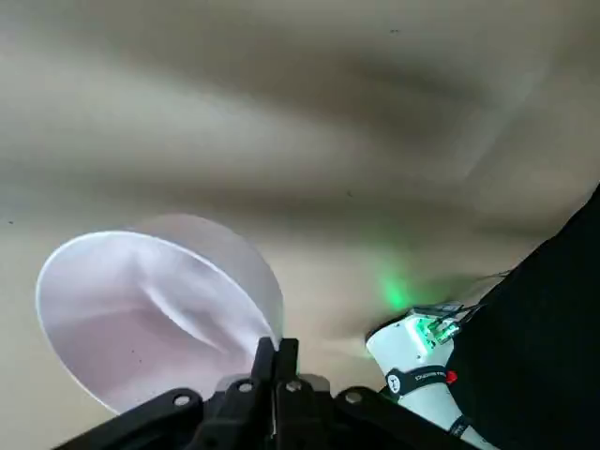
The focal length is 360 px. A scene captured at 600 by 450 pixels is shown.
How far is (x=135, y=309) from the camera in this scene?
200mm

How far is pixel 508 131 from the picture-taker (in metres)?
0.491

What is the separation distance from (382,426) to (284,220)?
0.421 metres

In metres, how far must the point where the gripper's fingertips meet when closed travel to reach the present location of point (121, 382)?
0.090

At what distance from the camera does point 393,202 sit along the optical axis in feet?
1.761

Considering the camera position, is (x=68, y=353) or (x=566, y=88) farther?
(x=566, y=88)

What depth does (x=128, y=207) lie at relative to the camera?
0.421 m

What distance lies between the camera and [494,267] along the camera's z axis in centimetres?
77.0

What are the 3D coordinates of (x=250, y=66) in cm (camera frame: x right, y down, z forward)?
(-4.8, -15.2, 34.3)

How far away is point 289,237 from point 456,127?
0.268 metres

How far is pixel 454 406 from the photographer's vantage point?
0.752 m

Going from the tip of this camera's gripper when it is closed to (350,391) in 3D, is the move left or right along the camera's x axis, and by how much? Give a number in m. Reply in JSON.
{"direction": "right", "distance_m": 0.023}

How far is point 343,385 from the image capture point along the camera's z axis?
105.7 centimetres

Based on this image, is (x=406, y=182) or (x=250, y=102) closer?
(x=250, y=102)

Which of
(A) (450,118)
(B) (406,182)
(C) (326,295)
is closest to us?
(A) (450,118)

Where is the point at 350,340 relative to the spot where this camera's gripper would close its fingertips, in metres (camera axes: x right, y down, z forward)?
(0.122, 0.211, 0.688)

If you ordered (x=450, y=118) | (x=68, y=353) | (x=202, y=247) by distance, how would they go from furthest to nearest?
1. (x=450, y=118)
2. (x=68, y=353)
3. (x=202, y=247)

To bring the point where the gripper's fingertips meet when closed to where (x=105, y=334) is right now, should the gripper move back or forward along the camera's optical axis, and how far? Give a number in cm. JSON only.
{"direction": "forward", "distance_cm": 3.1}

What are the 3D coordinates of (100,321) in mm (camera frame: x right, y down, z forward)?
(-103, 49, 185)

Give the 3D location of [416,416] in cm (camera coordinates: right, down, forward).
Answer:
(3.0, 4.9, 9.3)

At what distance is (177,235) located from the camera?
13.9cm

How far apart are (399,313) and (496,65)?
55.0 centimetres

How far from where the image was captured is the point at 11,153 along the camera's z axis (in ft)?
1.121

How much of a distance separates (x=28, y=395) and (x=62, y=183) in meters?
0.502

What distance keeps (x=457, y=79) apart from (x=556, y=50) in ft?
0.406

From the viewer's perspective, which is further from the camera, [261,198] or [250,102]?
[261,198]

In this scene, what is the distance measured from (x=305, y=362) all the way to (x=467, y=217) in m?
0.503
